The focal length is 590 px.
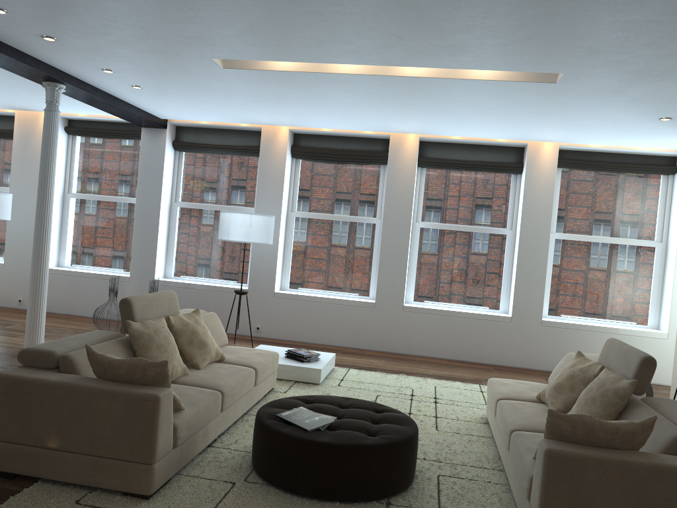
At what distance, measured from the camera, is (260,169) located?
27.5 ft

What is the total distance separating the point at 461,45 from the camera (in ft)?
14.2

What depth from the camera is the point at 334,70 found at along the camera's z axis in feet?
17.5

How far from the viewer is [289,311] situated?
834 centimetres

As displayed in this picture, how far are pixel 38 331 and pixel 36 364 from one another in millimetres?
3295

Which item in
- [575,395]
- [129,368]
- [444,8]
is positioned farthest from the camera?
[575,395]

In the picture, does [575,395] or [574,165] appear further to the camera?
[574,165]

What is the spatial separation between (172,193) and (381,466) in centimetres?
662

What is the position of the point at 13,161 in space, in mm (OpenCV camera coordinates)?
(-4986, -1415, 8997)

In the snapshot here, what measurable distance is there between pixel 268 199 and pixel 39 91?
10.4 feet

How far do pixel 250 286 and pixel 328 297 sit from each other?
1156mm

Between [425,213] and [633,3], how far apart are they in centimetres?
511

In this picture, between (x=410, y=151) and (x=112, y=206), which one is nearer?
(x=410, y=151)

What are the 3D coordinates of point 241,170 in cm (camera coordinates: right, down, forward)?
(-146, -126, 882)

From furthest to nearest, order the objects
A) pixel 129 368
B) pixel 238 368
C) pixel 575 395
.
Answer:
1. pixel 238 368
2. pixel 575 395
3. pixel 129 368

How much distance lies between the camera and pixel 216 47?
16.1 feet

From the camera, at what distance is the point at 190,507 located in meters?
3.08

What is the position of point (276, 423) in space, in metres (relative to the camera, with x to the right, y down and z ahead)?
(-0.38, 1.02, 3.52)

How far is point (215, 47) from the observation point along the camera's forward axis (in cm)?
490

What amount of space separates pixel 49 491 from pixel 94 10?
128 inches

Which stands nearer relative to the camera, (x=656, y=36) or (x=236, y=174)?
(x=656, y=36)

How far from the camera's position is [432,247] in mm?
8353

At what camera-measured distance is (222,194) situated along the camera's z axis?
29.1 feet
